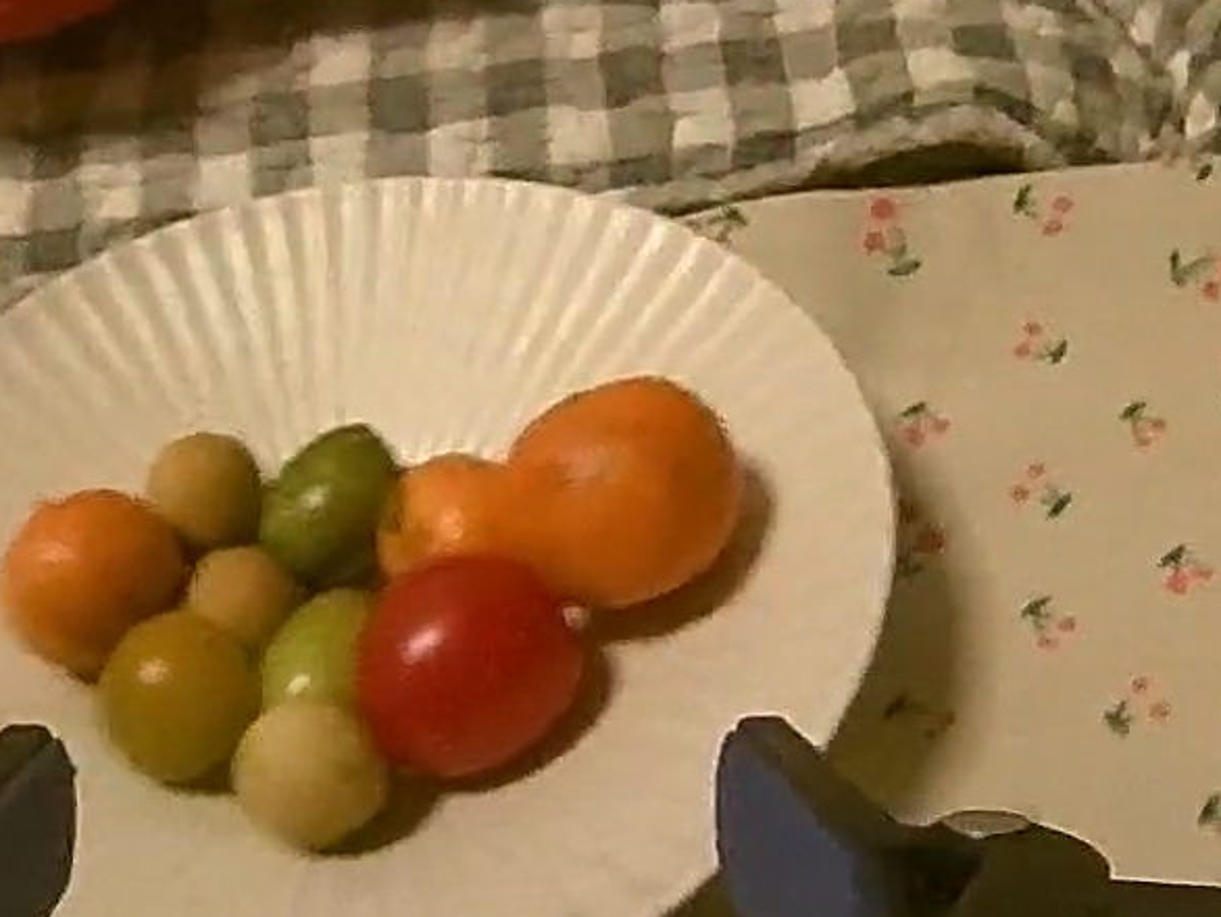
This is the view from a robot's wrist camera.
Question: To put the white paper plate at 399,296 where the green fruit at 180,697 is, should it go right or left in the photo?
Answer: left

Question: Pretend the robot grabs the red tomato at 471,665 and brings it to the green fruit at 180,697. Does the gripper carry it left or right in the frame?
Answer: left

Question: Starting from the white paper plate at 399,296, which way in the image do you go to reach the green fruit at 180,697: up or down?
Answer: down

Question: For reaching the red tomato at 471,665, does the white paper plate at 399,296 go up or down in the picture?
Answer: down

